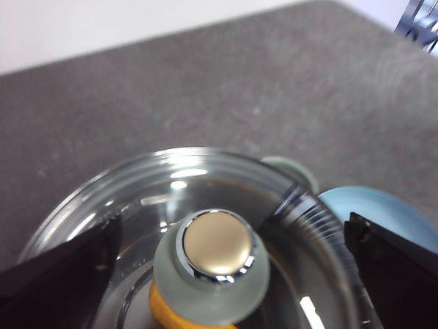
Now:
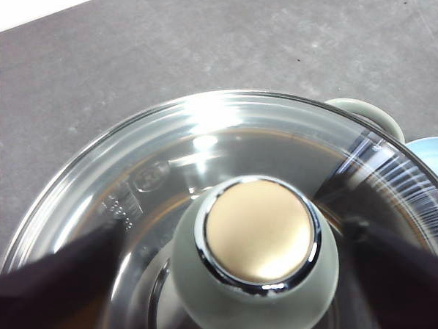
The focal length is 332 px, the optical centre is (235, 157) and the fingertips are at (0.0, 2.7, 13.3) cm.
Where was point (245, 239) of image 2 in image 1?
[209, 248]
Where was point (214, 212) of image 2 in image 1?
[189, 231]
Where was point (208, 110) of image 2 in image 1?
[175, 163]
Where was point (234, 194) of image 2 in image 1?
[203, 220]
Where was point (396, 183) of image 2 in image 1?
[317, 225]
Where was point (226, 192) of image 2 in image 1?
[198, 217]
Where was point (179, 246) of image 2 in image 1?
[161, 257]
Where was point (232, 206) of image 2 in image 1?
[201, 227]
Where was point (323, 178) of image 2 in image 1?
[264, 217]
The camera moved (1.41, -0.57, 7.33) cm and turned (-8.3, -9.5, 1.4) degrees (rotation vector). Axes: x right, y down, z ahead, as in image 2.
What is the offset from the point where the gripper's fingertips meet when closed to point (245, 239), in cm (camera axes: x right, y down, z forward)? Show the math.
Same point in image 1: (209, 248)
Lens distortion: small
Without the rotation = (209, 248) rotated by (8.3, 9.5, -1.4) degrees = (266, 198)
Disparity in y = 198 − 239 = -41 px
Pixels from centre = 198 − 157 = 41 px
Depth = (focal length × move down − pixels from centre × move ahead) ÷ disparity = (332 × (-0.57) − 41 × 7.33) ÷ (-41) = (-189.24 − 300.53) ÷ (-41) = -489.77 ÷ (-41) = 11.9 cm
Right of the camera = (x − centre x) × depth ÷ focal length = (245 − 235) × 11.9 ÷ 332 = 0.4 cm
Down from the camera = (y − centre y) × depth ÷ focal length = (239 − 157) × 11.9 ÷ 332 = 2.9 cm
Offset = (right, down, depth) − fingertips = (0.4, 2.9, 11.9) − (0.0, 2.7, 13.3) = (0.4, 0.2, -1.4) cm
Between the fingers? yes
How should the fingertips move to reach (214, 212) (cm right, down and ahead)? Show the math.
Same point in image 1: (189, 231)
Lens distortion: small
Without the rotation = (189, 231) rotated by (8.3, 9.5, -1.4) degrees = (246, 182)
Disparity in x = 246 − 214 = 32 px
Pixels from centre = 246 − 235 = 11 px
Depth = (focal length × move right − pixels from centre × move ahead) ÷ disparity = (332 × 1.41 − 11 × 7.33) ÷ 32 = (468.12 − 80.63) ÷ 32 = 387.49 ÷ 32 = 12.1 cm
Right of the camera = (x − centre x) × depth ÷ focal length = (214 − 235) × 12.1 ÷ 332 = -0.8 cm
Down from the camera = (y − centre y) × depth ÷ focal length = (212 − 157) × 12.1 ÷ 332 = 2.0 cm
Offset = (right, down, depth) − fingertips = (-0.8, 2.0, 12.1) − (0.0, 2.7, 13.3) = (-0.8, -0.7, -1.2) cm
Between the fingers? maybe
